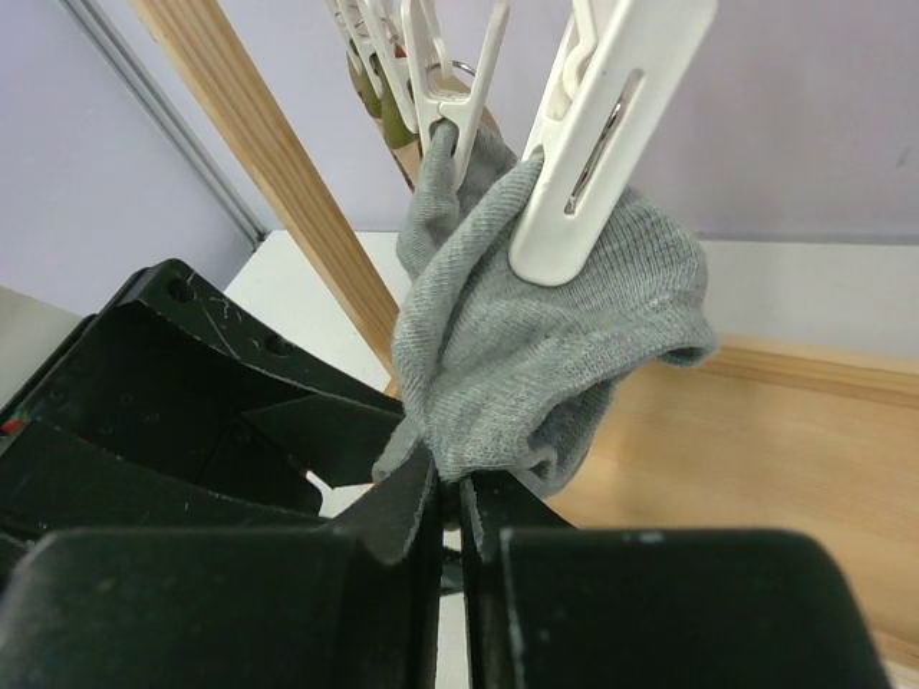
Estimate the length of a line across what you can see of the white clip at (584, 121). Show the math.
Actual size ≈ 2.0 cm
Opposite edges: (542, 99), (642, 151)
Apparent size = √((642 - 542)² + (151 - 99)²) = 113 px
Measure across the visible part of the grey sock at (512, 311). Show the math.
Actual size ≈ 6.0 cm
Opposite edges: (405, 300), (712, 332)
Apparent size = √((712 - 405)² + (332 - 300)²) = 309 px
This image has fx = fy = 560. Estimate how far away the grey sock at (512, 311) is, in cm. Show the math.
Depth = focal length × actual size / apparent size = 560 × 6.0 / 309 = 10.9 cm
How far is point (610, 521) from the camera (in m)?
0.502
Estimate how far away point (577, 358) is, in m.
0.106
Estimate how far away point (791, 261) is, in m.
0.616
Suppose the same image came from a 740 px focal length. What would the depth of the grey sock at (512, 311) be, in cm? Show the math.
Depth = focal length × actual size / apparent size = 740 × 6.0 / 309 = 14.4 cm
